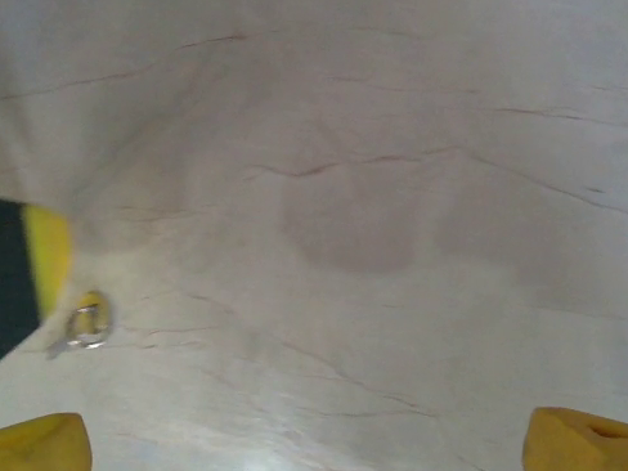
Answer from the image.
**Identify whether the padlock near column 88, row 319 is left or right of the gripper in the image.
A: left B: right**
A: left

**Would the hand remain short of the padlock near column 88, row 319 following a 5 in forward move along its axis?
A: No B: Yes**
A: No

